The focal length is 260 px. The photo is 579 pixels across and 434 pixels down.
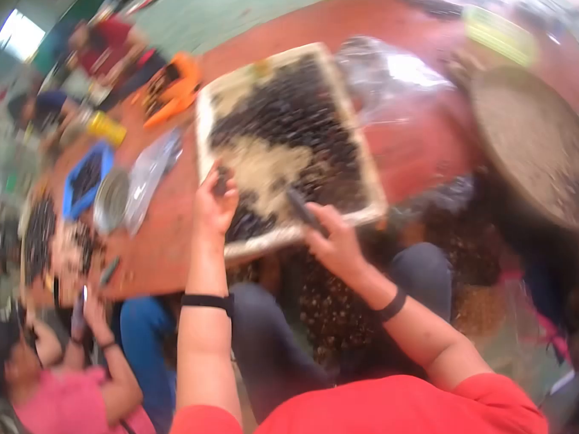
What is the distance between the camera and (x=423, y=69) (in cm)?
51.6

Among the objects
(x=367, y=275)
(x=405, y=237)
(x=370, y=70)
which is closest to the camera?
(x=367, y=275)

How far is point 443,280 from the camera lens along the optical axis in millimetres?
406

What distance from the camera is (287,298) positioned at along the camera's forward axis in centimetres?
102.0

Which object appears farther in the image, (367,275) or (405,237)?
(405,237)

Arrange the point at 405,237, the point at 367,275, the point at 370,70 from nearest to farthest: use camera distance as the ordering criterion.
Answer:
the point at 367,275 → the point at 370,70 → the point at 405,237

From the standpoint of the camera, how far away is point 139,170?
0.71 meters

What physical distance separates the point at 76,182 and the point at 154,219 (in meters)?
0.61

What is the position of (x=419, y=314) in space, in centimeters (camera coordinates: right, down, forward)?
(20.2, 15.2, 35.3)

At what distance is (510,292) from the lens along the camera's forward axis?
0.51m

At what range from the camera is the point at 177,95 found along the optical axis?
828mm

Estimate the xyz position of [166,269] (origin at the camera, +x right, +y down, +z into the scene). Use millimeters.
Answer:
(-350, 151, 681)

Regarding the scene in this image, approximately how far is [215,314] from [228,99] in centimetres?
65.4

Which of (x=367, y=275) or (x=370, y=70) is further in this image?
(x=370, y=70)

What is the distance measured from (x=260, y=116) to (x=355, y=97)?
0.874 ft

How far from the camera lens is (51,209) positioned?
994 millimetres

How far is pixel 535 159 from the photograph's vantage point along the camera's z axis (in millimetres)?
437

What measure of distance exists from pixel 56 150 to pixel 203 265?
5.354 feet

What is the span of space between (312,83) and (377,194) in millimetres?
368

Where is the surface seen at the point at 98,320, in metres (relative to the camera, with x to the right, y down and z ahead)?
(-0.617, 0.338, 0.630)

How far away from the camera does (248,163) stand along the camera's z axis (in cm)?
69.3

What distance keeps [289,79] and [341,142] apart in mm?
270
